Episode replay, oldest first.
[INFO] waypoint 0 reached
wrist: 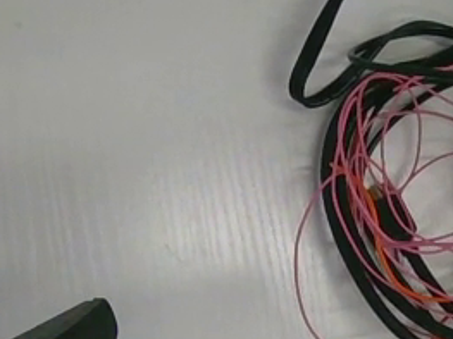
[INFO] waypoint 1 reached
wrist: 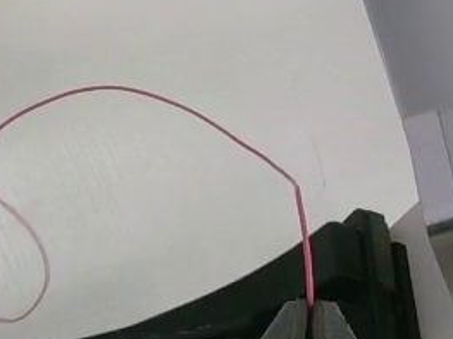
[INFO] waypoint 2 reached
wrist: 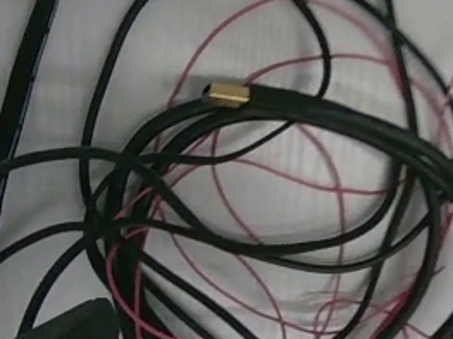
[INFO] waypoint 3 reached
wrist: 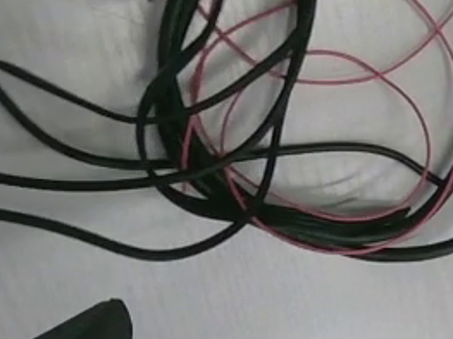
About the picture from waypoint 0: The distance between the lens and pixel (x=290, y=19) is 296 mm.
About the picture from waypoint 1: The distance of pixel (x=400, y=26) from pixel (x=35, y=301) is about 499 mm.
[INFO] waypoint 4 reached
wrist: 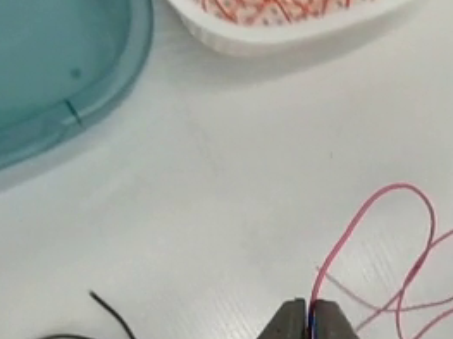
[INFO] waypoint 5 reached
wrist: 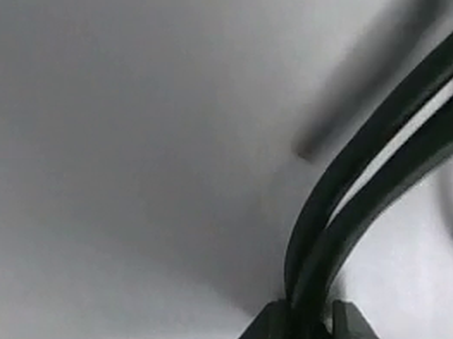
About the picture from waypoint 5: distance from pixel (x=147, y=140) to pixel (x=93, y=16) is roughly 23 mm
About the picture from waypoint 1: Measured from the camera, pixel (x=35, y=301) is 449 mm away.
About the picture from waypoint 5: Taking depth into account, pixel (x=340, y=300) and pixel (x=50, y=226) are 60 mm apart.
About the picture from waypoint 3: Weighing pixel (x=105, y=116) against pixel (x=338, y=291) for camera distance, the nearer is pixel (x=105, y=116).
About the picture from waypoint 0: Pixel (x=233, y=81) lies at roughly 289 mm from the camera.
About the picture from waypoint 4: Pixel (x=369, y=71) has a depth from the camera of 545 mm.
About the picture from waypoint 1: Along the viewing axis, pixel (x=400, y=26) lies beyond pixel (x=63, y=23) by 254 mm.
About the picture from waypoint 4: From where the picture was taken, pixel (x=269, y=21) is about 539 mm away.
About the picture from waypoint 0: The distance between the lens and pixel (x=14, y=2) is 280 mm.
